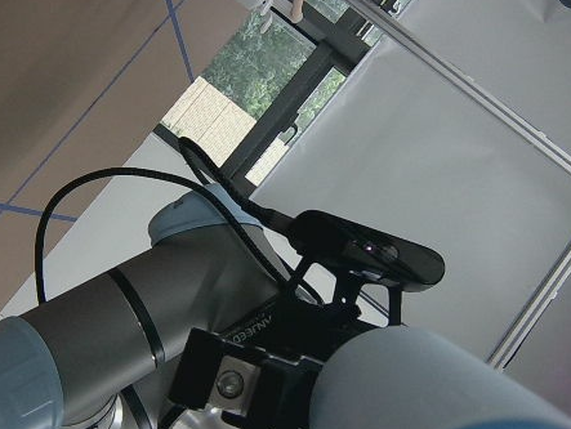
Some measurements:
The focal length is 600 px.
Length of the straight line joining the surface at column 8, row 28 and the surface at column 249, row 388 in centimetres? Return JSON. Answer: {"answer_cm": 51.3}
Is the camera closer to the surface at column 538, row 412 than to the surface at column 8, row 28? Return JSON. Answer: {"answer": true}
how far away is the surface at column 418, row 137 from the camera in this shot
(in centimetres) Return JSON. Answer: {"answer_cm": 270.1}
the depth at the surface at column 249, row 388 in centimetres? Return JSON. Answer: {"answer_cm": 22.4}
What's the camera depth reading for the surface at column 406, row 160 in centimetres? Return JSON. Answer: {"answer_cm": 269.3}
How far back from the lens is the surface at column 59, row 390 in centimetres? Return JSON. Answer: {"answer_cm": 37.8}
